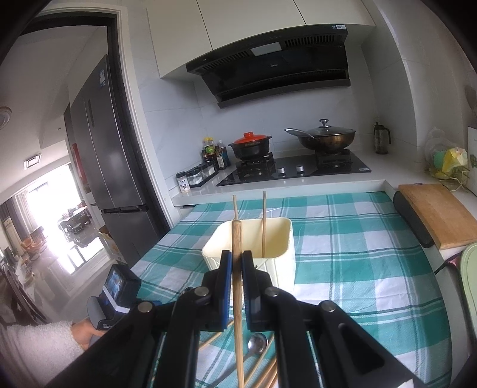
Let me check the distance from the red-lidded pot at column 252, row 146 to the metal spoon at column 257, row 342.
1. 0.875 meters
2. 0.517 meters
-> 1.
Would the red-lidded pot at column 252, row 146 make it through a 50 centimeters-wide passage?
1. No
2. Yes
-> 2.
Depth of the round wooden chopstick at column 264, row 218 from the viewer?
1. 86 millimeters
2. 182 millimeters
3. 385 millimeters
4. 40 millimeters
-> 3.
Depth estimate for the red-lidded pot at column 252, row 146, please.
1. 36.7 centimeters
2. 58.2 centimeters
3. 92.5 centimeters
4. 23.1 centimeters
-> 3.
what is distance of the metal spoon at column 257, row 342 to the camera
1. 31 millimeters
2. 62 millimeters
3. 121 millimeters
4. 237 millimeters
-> 4.
